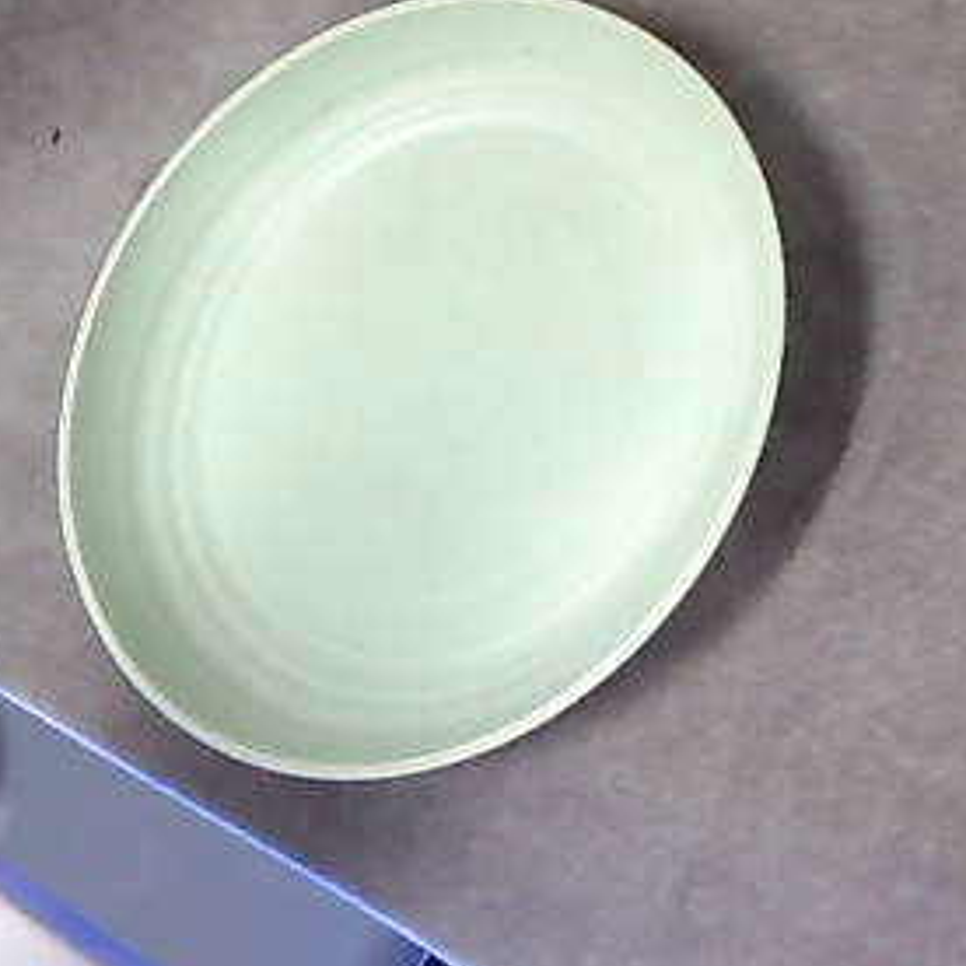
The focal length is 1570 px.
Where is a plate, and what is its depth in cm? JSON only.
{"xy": [428, 372], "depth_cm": 39.8}
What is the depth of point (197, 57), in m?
0.478
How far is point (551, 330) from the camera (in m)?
0.387
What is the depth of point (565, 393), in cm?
38.0
